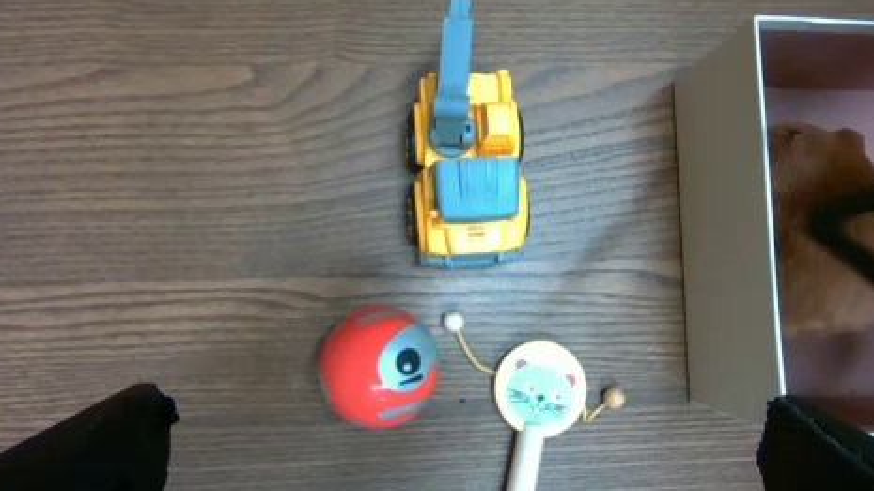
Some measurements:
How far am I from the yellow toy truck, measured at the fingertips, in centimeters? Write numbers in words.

nineteen centimetres

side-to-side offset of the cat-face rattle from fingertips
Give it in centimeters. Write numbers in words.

right: four centimetres

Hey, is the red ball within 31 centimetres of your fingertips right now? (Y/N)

Y

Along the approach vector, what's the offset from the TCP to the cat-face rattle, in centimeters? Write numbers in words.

eighteen centimetres

